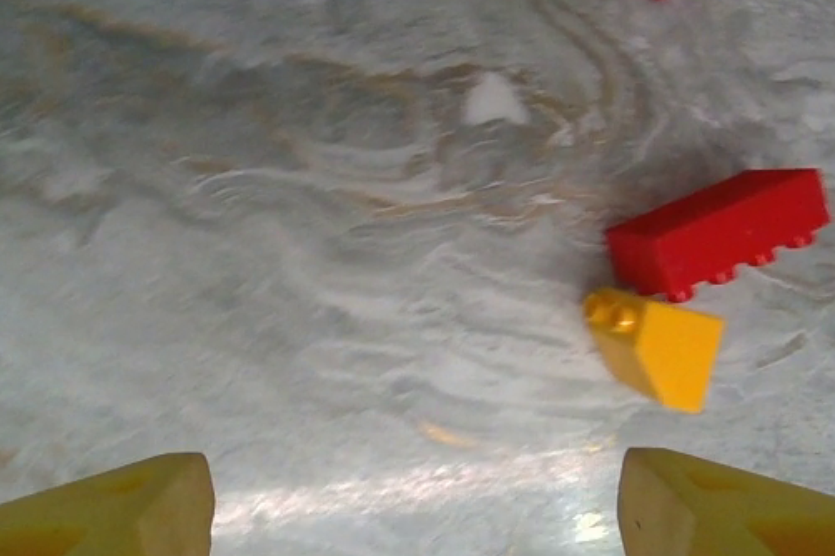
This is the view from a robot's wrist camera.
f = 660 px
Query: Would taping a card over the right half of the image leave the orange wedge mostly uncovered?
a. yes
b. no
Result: b
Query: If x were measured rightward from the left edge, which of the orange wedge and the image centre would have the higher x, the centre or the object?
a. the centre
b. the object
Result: b
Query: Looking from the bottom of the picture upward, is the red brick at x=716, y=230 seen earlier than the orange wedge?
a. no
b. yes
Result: a
